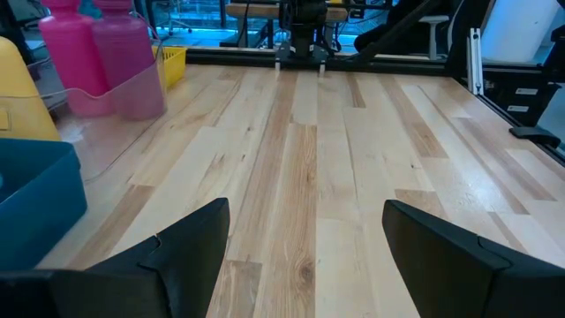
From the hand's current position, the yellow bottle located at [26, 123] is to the left.
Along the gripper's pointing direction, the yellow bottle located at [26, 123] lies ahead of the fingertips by 202 mm.
